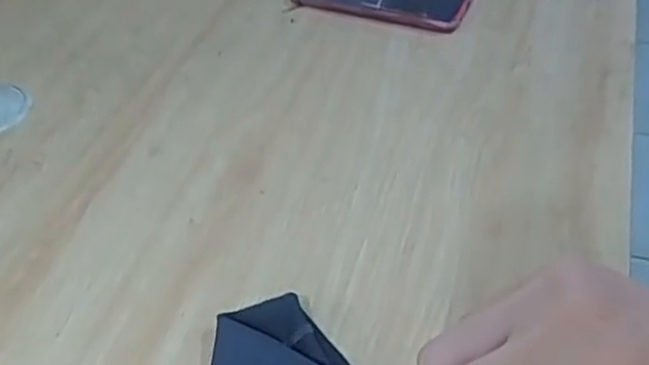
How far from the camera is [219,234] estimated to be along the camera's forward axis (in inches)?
18.54

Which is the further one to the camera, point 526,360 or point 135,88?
point 135,88

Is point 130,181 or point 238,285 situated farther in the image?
point 130,181

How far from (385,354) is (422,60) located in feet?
0.952

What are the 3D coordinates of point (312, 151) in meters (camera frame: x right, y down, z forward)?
(-0.009, -0.023, 0.523)

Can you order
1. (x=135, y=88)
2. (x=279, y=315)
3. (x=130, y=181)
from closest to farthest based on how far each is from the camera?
1. (x=279, y=315)
2. (x=130, y=181)
3. (x=135, y=88)

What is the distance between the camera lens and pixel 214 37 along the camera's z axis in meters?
0.635

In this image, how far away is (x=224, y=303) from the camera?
1.405 feet

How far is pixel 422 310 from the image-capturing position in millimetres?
421

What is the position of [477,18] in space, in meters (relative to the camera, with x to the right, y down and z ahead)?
(0.135, -0.146, 0.641)

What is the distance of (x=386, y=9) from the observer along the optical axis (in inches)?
25.67

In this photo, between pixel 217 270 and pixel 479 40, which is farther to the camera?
pixel 479 40

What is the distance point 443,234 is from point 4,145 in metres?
0.345

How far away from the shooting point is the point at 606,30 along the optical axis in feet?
2.053

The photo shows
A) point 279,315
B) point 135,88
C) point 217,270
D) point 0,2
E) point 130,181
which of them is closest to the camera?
point 279,315

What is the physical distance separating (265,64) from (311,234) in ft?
0.659

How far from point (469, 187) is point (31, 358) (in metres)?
0.309

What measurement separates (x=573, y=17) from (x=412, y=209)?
0.281 m

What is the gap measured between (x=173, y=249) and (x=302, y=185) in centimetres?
10.4

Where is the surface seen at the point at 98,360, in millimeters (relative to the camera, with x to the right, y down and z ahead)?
(-133, 105, 399)

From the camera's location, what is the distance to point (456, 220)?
47.4 cm

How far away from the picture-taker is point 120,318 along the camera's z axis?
0.419 metres

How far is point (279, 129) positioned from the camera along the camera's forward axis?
1.769ft
